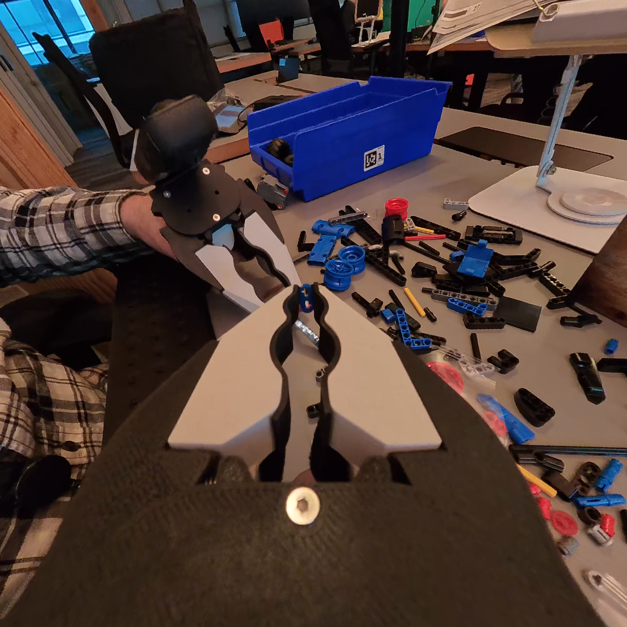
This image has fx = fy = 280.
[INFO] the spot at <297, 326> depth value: 268 mm
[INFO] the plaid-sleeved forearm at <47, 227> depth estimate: 296 mm
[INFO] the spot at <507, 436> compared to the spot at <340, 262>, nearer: the spot at <507, 436>
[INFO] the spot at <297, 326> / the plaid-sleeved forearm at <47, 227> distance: 296 mm
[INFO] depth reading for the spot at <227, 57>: 1768 mm
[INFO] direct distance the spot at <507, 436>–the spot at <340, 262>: 210 mm
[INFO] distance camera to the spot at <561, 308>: 253 mm
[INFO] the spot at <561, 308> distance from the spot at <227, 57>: 2362 mm
